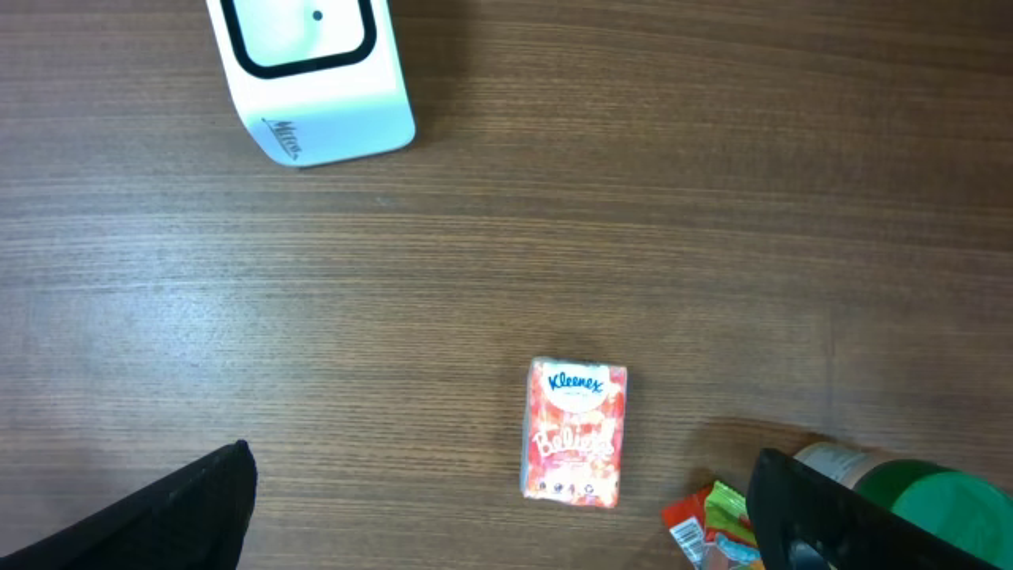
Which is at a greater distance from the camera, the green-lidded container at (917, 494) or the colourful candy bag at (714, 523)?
The colourful candy bag
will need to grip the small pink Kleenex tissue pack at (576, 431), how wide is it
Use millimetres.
About 52 millimetres
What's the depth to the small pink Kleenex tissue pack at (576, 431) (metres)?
About 0.27 metres
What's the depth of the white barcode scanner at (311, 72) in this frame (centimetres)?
About 26 centimetres
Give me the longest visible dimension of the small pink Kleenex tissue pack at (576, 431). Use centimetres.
About 7 centimetres
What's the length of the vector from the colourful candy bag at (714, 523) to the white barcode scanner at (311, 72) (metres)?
About 0.32 metres
